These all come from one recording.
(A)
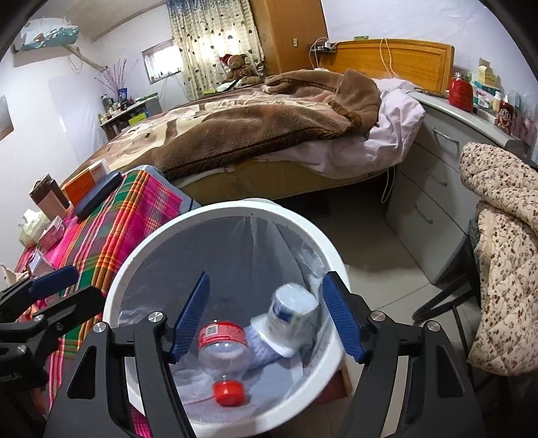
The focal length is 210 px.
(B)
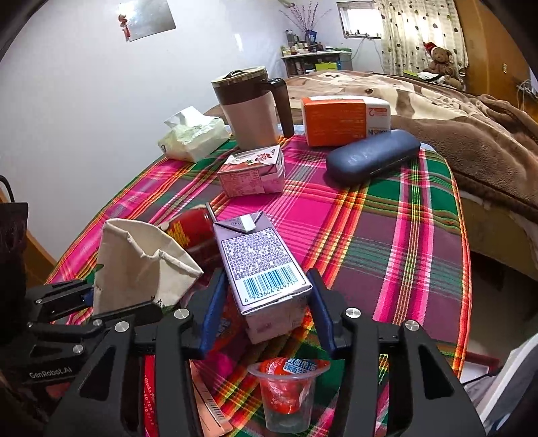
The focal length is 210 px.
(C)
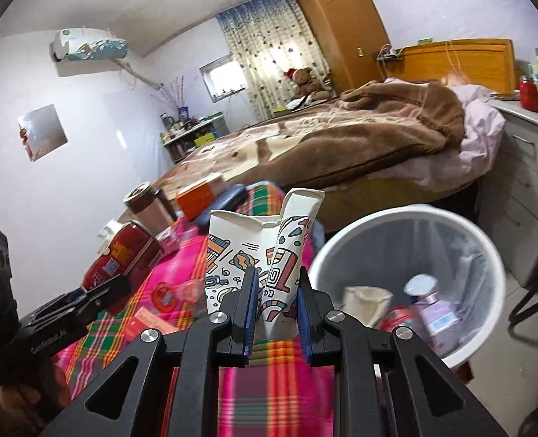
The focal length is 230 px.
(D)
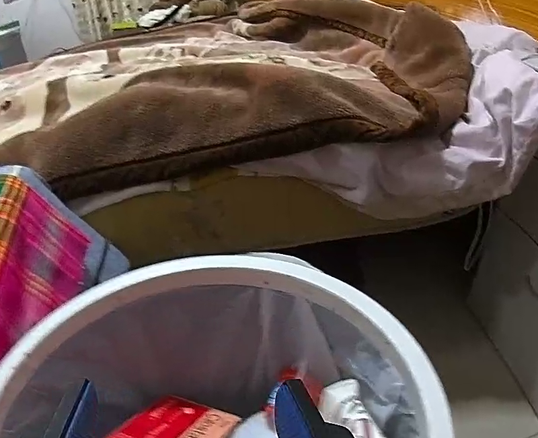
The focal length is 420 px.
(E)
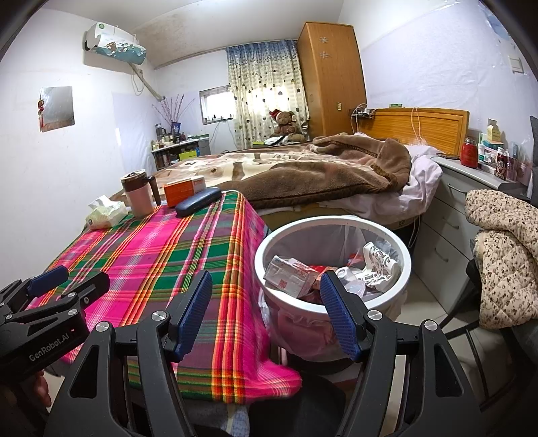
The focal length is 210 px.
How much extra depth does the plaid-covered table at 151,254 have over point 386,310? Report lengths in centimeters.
about 15.5 centimeters
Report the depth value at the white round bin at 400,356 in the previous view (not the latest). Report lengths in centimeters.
about 19.2 centimeters
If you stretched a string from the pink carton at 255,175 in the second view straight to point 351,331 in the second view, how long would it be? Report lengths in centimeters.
about 18.3 centimeters
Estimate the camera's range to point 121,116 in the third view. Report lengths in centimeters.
about 177.5 centimeters
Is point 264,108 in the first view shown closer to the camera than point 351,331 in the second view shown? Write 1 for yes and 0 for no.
0
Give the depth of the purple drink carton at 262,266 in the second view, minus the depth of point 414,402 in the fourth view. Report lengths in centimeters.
-7.3 centimeters
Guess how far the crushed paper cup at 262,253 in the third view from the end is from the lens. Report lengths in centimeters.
about 12.5 centimeters
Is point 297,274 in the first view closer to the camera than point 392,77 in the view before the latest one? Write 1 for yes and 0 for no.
1
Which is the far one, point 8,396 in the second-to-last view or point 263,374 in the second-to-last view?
point 263,374 in the second-to-last view
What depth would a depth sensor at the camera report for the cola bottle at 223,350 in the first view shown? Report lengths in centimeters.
about 17.9 centimeters
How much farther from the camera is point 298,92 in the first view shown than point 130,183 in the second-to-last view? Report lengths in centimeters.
38.6 centimeters
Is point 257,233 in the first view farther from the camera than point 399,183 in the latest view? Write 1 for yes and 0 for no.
0
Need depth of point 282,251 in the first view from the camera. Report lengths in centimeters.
about 23.7 centimeters
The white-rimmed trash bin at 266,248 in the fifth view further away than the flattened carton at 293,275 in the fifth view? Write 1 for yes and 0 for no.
1
